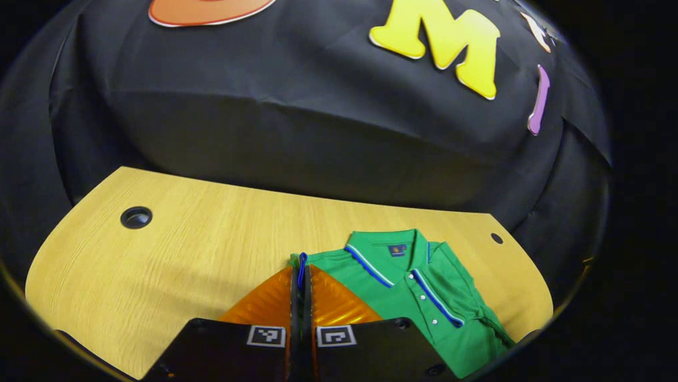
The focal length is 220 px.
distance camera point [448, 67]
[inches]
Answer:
Point [448, 67] appears at a camera distance of 12.2 in.
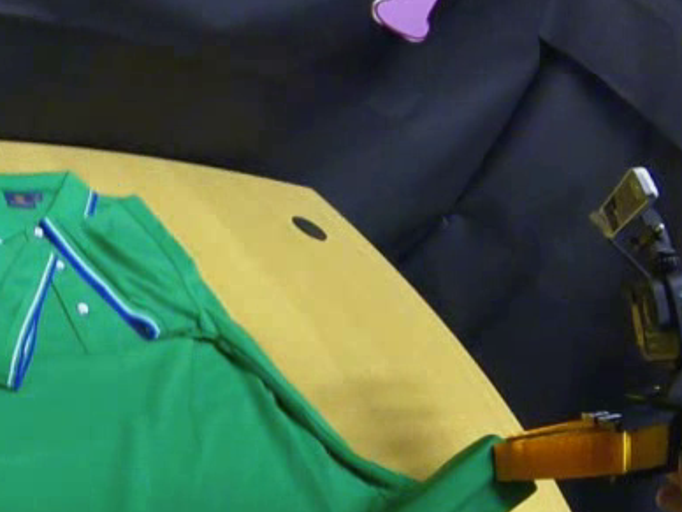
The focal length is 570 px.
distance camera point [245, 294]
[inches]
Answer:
Point [245, 294] appears at a camera distance of 19.7 in.
